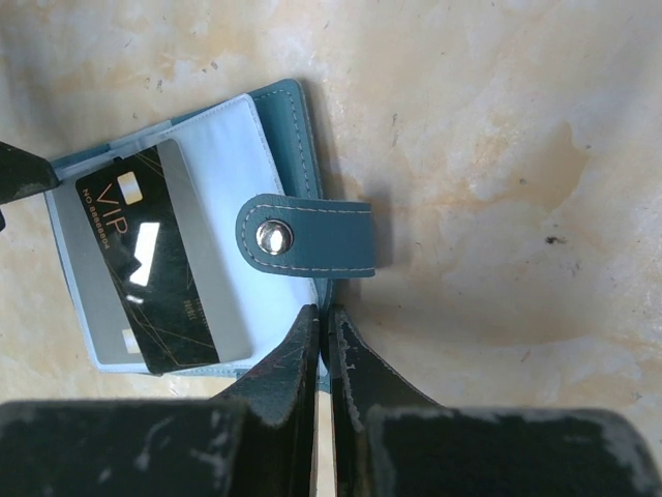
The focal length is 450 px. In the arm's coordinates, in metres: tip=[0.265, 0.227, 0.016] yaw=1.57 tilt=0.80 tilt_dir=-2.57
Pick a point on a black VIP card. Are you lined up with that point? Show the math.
Black VIP card: pixel (124, 192)
Spot straight below the gripper: (334, 308)
Offset right in the image ≈ -0.081 m
Offset up in the image ≈ 0.037 m
Image right, in the arm's axes = (cos(yaw), sin(yaw)) = (cos(1.57), sin(1.57)) = (0.001, 1.000)
Image up, in the arm's axes = (-sin(yaw), cos(yaw)) = (-1.000, 0.001)
Move = offset right × image right + offset up × image up = -0.081 × (0.001, 1.000) + 0.037 × (-1.000, 0.001) = (-0.037, -0.081) m
Target = tip + move = (0.265, 0.227) + (-0.037, -0.081) = (0.228, 0.146) m
Length of the move = √((-0.037)² + (-0.081)²) = 0.089 m
Lined up (within 0.02 m)? 0.089 ≥ 0.02, so no
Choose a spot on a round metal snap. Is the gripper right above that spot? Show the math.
Round metal snap: pixel (273, 232)
Spot straight below the gripper: (334, 308)
Offset right in the image ≈ 0.000 m
Offset up in the image ≈ 0.031 m
Image right, in the arm's axes = (cos(yaw), sin(yaw)) = (cos(1.57), sin(1.57)) = (0.001, 1.000)
Image up, in the arm's axes = (-sin(yaw), cos(yaw)) = (-1.000, 0.001)
Move = offset right × image right + offset up × image up = 0.000 × (0.001, 1.000) + 0.031 × (-1.000, 0.001) = (-0.031, 0.000) m
Target = tip + move = (0.265, 0.227) + (-0.031, 0.000) = (0.234, 0.227) m
Length of the move = √((-0.031)² + 0.000²) = 0.031 m
Lined up (within 0.02 m)? 0.031 ≥ 0.02, so no
